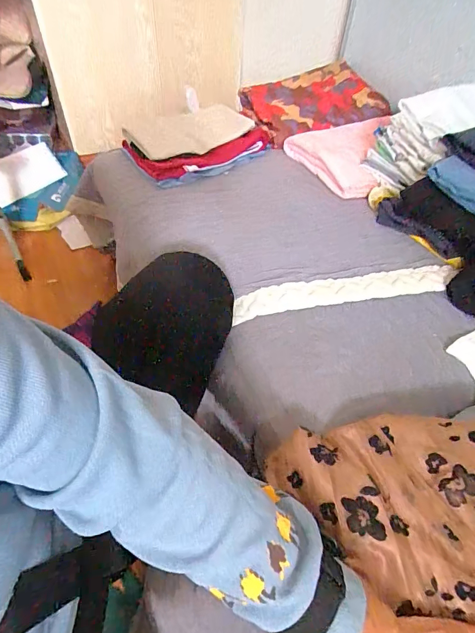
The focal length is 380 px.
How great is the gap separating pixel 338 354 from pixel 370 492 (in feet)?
0.592

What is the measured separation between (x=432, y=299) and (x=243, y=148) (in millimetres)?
517

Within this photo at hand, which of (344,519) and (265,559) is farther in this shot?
(344,519)

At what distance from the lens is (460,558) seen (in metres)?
0.320

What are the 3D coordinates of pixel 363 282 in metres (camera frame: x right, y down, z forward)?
(0.195, -0.053, 0.592)

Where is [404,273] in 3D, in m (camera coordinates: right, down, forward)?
(0.264, -0.067, 0.603)

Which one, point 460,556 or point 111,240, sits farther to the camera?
point 111,240

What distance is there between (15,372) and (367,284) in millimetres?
518

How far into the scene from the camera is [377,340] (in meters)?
0.510

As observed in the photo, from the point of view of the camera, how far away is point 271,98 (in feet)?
3.072

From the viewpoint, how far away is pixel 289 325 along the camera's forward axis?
1.740 feet

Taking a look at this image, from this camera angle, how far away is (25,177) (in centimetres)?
141.6

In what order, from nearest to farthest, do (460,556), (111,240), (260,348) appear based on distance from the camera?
(460,556)
(260,348)
(111,240)

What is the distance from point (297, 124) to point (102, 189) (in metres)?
0.511

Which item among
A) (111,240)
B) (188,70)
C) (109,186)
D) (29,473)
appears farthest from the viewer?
(188,70)

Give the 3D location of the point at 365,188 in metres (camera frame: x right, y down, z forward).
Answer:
(0.248, -0.247, 0.735)

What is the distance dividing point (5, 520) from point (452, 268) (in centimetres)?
64.8

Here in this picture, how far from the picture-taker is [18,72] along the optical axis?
1.578m

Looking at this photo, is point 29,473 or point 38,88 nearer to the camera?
point 29,473

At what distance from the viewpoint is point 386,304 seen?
22.14 inches

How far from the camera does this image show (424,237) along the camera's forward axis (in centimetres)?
65.9

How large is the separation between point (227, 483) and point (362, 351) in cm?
30.6

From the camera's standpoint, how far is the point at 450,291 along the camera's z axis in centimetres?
58.4
